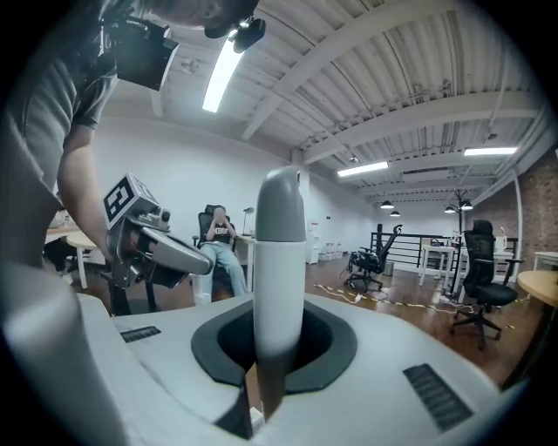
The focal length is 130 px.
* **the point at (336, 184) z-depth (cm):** 525
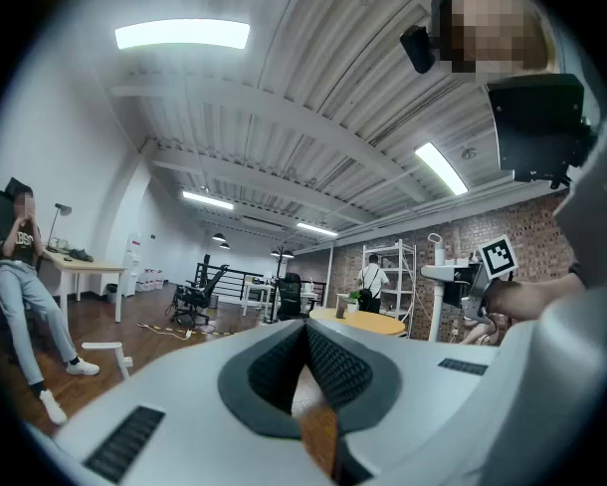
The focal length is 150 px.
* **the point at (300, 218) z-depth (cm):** 575
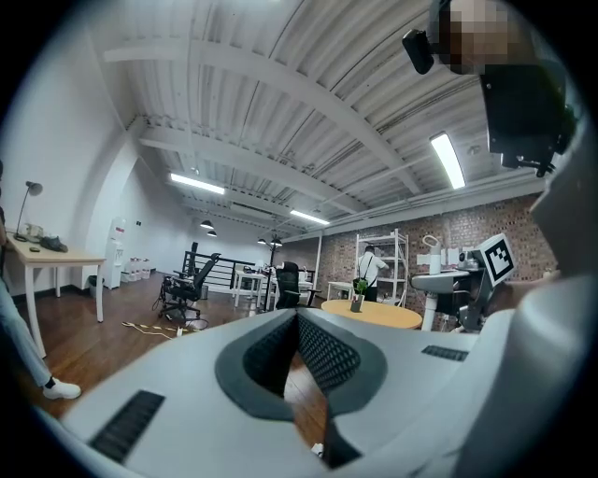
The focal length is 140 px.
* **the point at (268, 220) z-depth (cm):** 641
